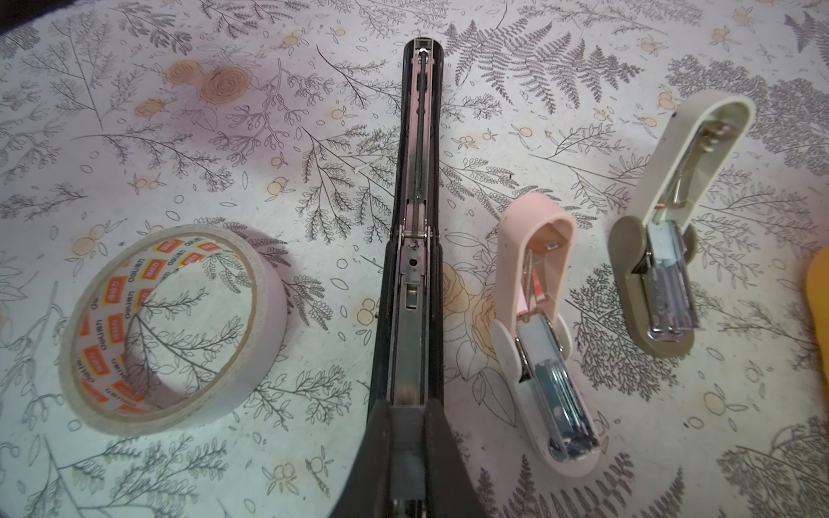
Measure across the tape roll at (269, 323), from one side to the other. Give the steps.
True span ≈ 9.3 cm
Edges: (99, 270), (241, 403)
Span in the image = √((241 − 99)² + (403 − 270)²) = 195 px
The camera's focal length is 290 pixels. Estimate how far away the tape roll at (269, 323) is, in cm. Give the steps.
Depth = focal length × true span ÷ span in the image = 290 × 9.3 ÷ 195 = 13.8 cm
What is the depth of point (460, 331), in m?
0.151
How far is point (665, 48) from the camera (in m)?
0.234
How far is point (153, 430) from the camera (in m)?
0.115
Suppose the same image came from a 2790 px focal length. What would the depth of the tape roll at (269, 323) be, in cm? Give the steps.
Depth = focal length × true span ÷ span in the image = 2790 × 9.3 ÷ 195 = 133.1 cm
